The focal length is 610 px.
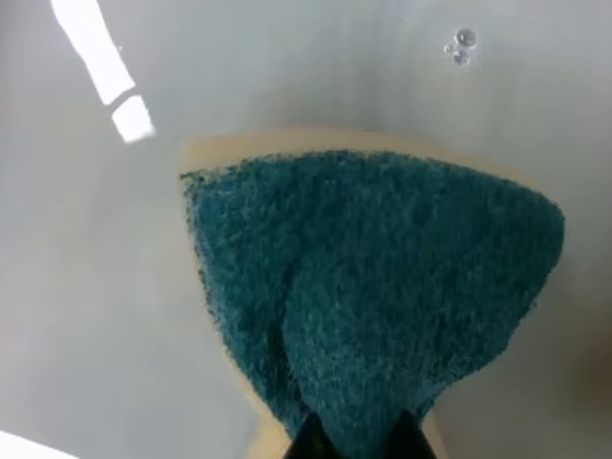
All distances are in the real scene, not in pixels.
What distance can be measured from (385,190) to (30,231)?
72mm

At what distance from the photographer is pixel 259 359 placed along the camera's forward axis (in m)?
0.10

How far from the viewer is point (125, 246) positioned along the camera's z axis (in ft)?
0.41

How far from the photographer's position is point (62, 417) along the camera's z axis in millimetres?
129

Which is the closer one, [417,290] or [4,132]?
[417,290]

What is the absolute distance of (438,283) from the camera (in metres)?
0.10

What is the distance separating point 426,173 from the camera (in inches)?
3.89

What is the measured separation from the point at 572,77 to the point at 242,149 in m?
0.07

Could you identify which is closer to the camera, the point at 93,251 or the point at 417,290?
the point at 417,290

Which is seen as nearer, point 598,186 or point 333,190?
point 333,190

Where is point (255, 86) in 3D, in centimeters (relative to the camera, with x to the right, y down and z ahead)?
(-0.9, -2.8, 11.9)

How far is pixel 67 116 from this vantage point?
12.1cm

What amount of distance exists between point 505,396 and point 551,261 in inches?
1.35

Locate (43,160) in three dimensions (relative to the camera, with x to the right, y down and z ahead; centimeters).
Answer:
(-5.1, -1.3, 12.2)

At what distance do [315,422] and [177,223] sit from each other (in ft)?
0.17

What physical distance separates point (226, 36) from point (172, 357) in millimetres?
65

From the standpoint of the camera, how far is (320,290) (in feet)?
0.32

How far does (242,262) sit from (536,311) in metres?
0.06

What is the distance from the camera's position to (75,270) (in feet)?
0.41

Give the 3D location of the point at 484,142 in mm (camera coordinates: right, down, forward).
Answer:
(36, -18, 119)

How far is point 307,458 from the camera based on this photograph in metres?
0.08
